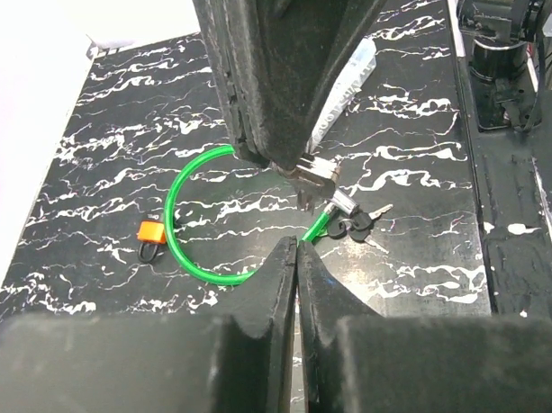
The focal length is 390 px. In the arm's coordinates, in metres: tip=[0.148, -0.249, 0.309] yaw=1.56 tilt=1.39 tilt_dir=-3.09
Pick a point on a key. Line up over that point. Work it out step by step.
Key: pixel (360, 235)
Going straight down, the gripper lands at: (380, 351)
Gap right in the image ≈ -0.011 m
Gap up in the image ≈ 0.129 m
Image right, in the arm's axes = (cos(yaw), sin(yaw)) = (cos(1.56), sin(1.56)) = (0.011, 1.000)
Image up, in the arm's axes = (-sin(yaw), cos(yaw)) = (-1.000, 0.011)
Move = gap right × image right + gap up × image up = -0.011 × (0.011, 1.000) + 0.129 × (-1.000, 0.011) = (-0.129, -0.010) m
New position = tip + move = (0.148, -0.249) + (-0.129, -0.010) = (0.019, -0.259) m
Distance to move = √((-0.129)² + (-0.010)²) = 0.129 m
Lined up to begin with (within 0.02 m)? 0.129 ≥ 0.02, so no
